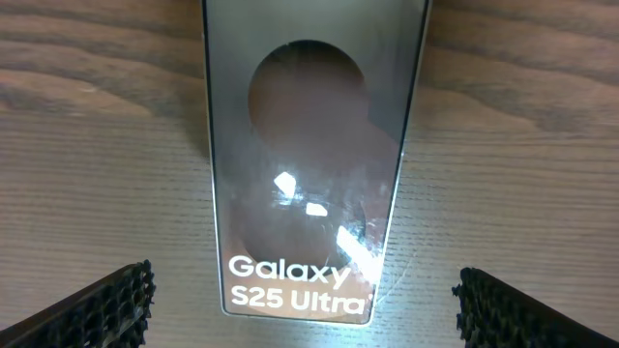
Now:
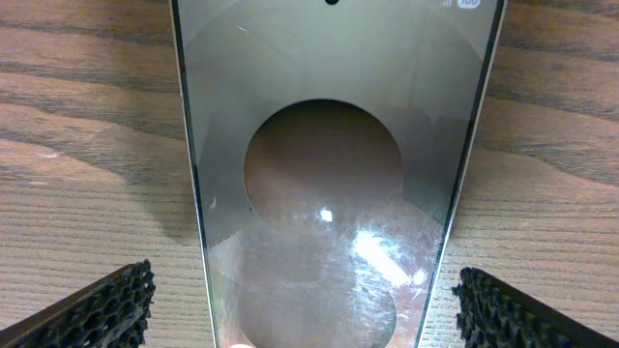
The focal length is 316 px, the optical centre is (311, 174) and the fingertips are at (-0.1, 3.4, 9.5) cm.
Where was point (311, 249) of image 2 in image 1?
[299, 166]
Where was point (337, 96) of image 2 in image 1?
[319, 37]
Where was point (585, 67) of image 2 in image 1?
[499, 25]
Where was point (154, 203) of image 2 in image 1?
[173, 132]
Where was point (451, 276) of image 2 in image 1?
[409, 197]
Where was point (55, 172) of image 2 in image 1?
[92, 105]
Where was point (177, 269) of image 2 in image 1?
[188, 192]
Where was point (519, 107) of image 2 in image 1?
[454, 55]
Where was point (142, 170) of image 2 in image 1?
[166, 104]
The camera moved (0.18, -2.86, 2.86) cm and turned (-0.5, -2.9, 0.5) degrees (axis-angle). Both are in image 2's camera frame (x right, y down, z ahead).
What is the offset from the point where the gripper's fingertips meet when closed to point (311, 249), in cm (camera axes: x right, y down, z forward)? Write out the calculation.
Same point in image 1: (299, 166)
Lens distortion: small
With the camera's turn undone = (299, 166) rotated by (0.5, 2.9, -0.5) degrees = (315, 163)
Shift in y = 163 - 249 = -86 px
Pixels from centre = 163 - 174 = -11 px
Depth = (focal length * move down - pixels from centre * move ahead) / shift = (316 * (-2.86) - (-11) * 2.86) / (-86) = (-903.76 - (-31.46)) / (-86) = -872.3 / (-86) = 10.1 cm
Right of the camera = (x - centre x) * depth / focal length = (311 - 311) * 10.1 / 316 = 0.0 cm
Down from the camera = (y - centre y) * depth / focal length = (249 - 174) * 10.1 / 316 = 2.4 cm
Offset = (right, down, depth) - fingertips = (0.0, 2.4, 10.1) - (-0.1, 3.4, 9.5) = (0.1, -1.0, 0.6) cm
Would the fingertips close on that exact spot? maybe
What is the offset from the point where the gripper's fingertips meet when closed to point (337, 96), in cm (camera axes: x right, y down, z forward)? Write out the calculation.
Same point in image 1: (319, 37)
Lens distortion: small
With the camera's turn undone = (319, 37) rotated by (0.5, 2.9, -0.5) degrees = (334, 33)
Shift in y = 33 - 96 = -63 px
Pixels from centre = 33 - 174 = -141 px
Depth = (focal length * move down - pixels from centre * move ahead) / shift = (316 * (-2.86) - (-141) * 2.86) / (-63) = (-903.76 - (-403.26)) / (-63) = -500.5 / (-63) = 7.9 cm
Right of the camera = (x - centre x) * depth / focal length = (337 - 311) * 7.9 / 316 = 0.7 cm
Down from the camera = (y - centre y) * depth / focal length = (96 - 174) * 7.9 / 316 = -2.0 cm
Offset = (right, down, depth) - fingertips = (0.7, -2.0, 7.9) - (-0.1, 3.4, 9.5) = (0.8, -5.4, -1.6) cm
Would the fingertips close on that exact spot? no
